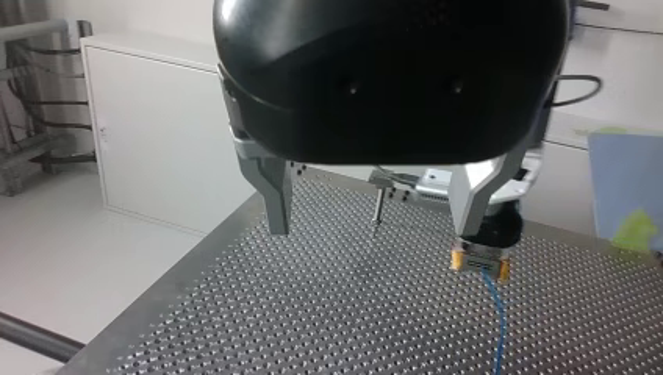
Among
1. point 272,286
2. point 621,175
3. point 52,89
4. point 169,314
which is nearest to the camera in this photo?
point 169,314

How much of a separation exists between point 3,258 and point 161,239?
1.806 feet

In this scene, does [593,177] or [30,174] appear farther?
[30,174]

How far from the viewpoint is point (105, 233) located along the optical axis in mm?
1939

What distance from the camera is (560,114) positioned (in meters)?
1.501

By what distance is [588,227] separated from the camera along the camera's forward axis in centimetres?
138.8

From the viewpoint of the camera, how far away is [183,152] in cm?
178.6

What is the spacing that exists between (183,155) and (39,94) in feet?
2.855

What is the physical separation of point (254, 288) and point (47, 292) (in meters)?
1.274

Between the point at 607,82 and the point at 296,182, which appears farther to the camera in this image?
the point at 607,82

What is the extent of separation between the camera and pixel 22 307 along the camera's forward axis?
156.2 centimetres

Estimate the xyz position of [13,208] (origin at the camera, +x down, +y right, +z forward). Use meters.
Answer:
(0.026, -1.374, 2.021)

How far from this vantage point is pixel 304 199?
37.61 inches

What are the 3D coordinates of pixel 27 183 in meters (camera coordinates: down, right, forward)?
(-0.087, -1.430, 2.201)

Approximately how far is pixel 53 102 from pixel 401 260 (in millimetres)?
1973

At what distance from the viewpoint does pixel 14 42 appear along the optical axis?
76.19 inches

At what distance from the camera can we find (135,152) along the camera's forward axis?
6.122 ft
